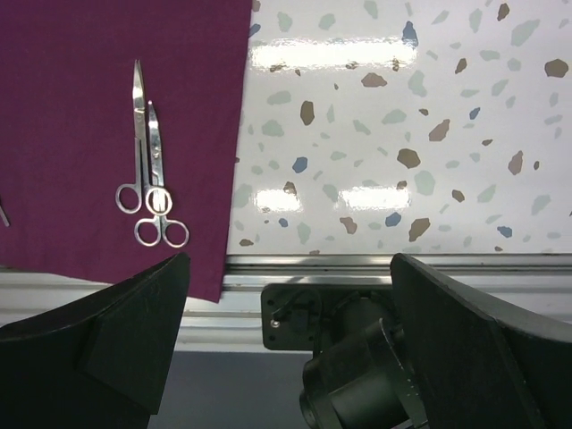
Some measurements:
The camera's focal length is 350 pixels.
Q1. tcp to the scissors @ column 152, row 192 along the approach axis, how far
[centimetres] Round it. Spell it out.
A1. Fifteen centimetres.

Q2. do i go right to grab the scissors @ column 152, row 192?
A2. No.

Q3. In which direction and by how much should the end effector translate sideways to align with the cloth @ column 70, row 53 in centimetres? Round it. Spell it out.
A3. Left by nineteen centimetres.

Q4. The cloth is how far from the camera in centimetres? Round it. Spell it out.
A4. Thirty centimetres.

